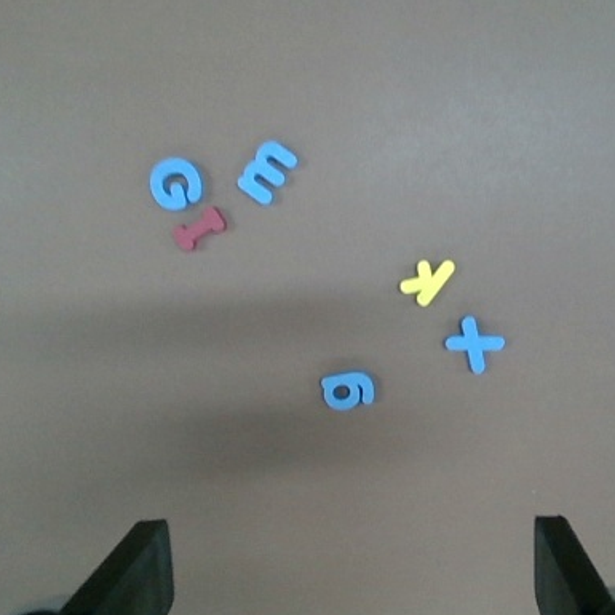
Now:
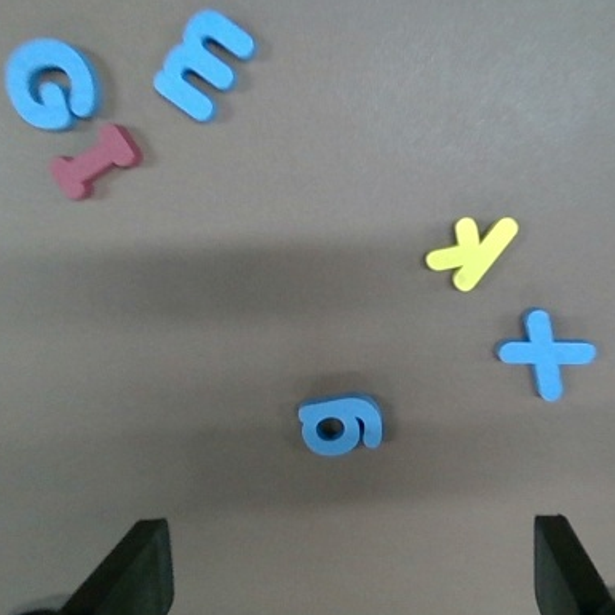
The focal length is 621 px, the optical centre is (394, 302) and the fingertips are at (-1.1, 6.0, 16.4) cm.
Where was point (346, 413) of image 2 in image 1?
[351, 382]
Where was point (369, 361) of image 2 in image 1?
[365, 351]
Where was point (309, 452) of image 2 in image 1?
[328, 408]
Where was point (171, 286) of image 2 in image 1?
[243, 306]
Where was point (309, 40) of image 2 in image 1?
[329, 157]
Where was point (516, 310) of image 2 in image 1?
[456, 317]
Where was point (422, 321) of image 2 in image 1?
[398, 325]
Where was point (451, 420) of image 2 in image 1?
[416, 387]
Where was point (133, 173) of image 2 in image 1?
[222, 235]
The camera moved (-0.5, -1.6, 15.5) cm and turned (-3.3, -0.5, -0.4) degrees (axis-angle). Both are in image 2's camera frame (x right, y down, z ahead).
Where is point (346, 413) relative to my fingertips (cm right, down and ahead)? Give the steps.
Match in image 1: (351, 382)
Lens distortion: small
Corrected for the turn = (351, 382) rotated by (3.3, 0.5, 0.4) degrees = (356, 346)
Disparity in y = 346 − 413 = -67 px
Pixels from centre = 346 − 302 = 44 px
Depth = (focal length × move down − pixels from centre × move ahead) / disparity = (621 × (-1.6) − 44 × 15.5) / (-67) = (-993.6 − 682) / (-67) = -1675.6 / (-67) = 25.0 cm
Right of the camera = (x − centre x) × depth / focal length = (346 − 394) × 25.0 / 621 = -1.9 cm
Down from the camera = (y − centre y) × depth / focal length = (413 − 302) × 25.0 / 621 = 4.5 cm
From the fingertips = (right, down, depth) − fingertips = (-1.9, 4.5, 25.0) − (-1.1, 6.0, 16.4) = (-0.8, -1.5, 8.6) cm
Is that point where the fingertips would close? no
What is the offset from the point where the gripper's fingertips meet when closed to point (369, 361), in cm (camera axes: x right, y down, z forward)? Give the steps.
Match in image 1: (365, 351)
Lens distortion: small
Corrected for the turn = (365, 351) rotated by (3.3, 0.5, 0.4) degrees = (370, 315)
Disparity in y = 315 − 361 = -46 px
Pixels from centre = 315 − 302 = 13 px
Depth = (focal length × move down − pixels from centre × move ahead) / disparity = (621 × (-1.6) − 13 × 15.5) / (-46) = (-993.6 − 201.5) / (-46) = -1195.1 / (-46) = 26.0 cm
Right of the camera = (x − centre x) × depth / focal length = (369 − 394) × 26.0 / 621 = -1.0 cm
Down from the camera = (y − centre y) × depth / focal length = (361 − 302) × 26.0 / 621 = 2.5 cm
From the fingertips = (right, down, depth) − fingertips = (-1.0, 2.5, 26.0) − (-1.1, 6.0, 16.4) = (0.1, -3.5, 9.6) cm
Is that point where the fingertips would close? no
